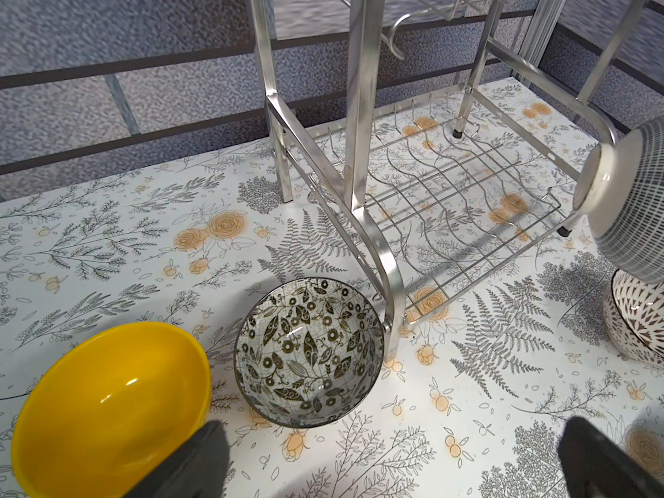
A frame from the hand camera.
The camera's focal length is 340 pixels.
### Give the 3D distance separating the rack @ (363, 94) and the lattice bowl @ (647, 210).
(A) 13.6 inches (B) 7.0 inches
B

### Compared to the lattice bowl @ (647, 210), how much farther from the lens is the surface at (248, 102)?
(A) 13.4 inches (B) 19.6 inches
A

### Say whether the rack @ (363, 94) sits closer to the lens than the surface at (555, 2) does.
(A) No (B) Yes
B

### Distance of the surface at (296, 194) from camera < 40 inches?
(A) Yes (B) No
A

